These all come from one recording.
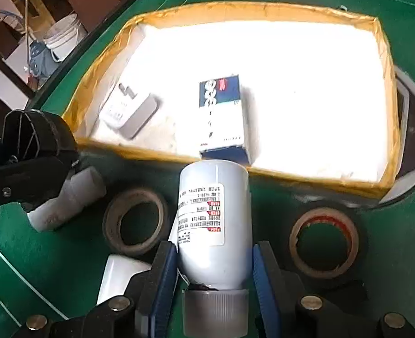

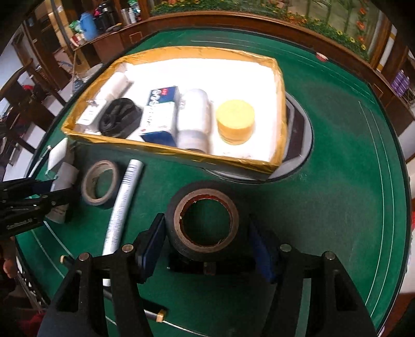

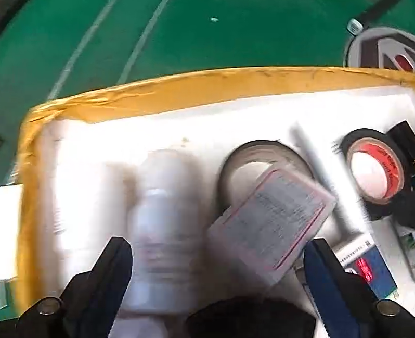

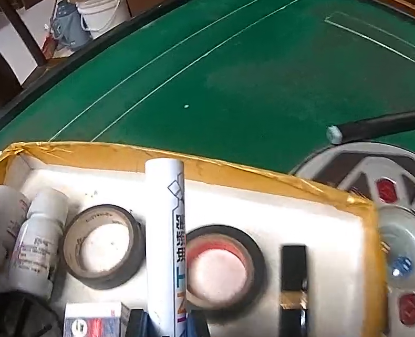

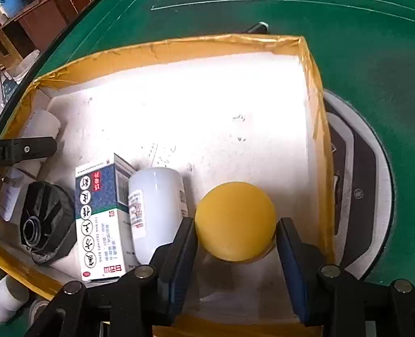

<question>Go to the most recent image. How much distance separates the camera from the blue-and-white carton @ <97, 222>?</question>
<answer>roughly 13.4 cm</answer>
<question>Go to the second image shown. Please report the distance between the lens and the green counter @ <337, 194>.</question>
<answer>roughly 14.4 cm</answer>
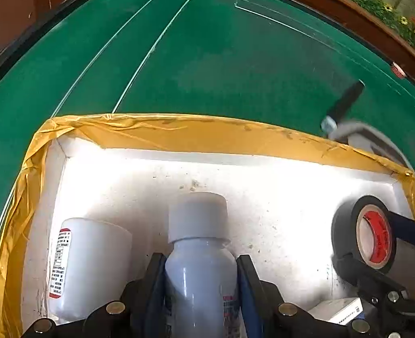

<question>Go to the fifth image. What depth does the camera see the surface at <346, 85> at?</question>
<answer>roughly 18.2 cm</answer>
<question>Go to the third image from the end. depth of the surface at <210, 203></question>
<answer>roughly 22.0 cm</answer>
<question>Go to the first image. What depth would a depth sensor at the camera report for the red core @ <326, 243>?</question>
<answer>roughly 17.7 cm</answer>
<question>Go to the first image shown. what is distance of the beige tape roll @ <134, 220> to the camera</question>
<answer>roughly 22.5 cm</answer>
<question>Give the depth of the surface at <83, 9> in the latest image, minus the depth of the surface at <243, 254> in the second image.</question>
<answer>10.1 cm</answer>
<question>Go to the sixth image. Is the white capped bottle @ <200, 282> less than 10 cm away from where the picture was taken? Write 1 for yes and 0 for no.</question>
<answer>1</answer>
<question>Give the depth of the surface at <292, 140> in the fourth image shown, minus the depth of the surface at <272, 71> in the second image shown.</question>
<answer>7.9 cm</answer>
